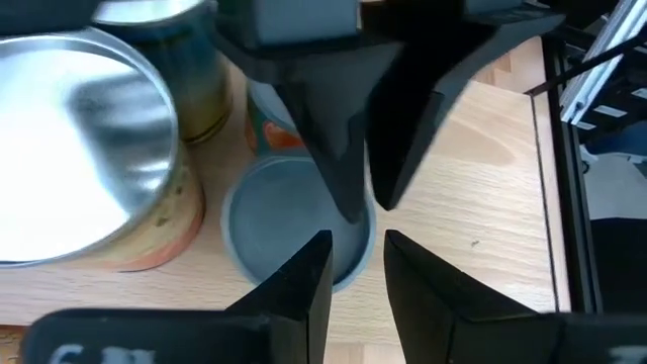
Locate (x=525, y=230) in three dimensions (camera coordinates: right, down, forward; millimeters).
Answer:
(143, 32, 234)

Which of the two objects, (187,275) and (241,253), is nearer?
(241,253)

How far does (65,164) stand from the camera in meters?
0.084

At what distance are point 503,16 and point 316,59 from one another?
0.058 metres

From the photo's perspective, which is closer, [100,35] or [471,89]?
[100,35]

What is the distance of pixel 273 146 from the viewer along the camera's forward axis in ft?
0.500

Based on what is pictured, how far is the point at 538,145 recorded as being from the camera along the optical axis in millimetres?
260

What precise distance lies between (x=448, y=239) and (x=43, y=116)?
0.210 metres

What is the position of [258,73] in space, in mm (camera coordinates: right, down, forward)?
(-13, -21, 62)

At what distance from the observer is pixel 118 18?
97mm

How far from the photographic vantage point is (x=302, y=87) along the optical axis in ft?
0.242

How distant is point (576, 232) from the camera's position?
0.990ft

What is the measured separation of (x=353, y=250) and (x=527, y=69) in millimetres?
332

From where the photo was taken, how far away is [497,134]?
25.2 cm

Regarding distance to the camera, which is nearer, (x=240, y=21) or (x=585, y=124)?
(x=240, y=21)

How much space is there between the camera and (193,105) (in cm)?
15.2

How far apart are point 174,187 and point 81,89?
0.118 feet
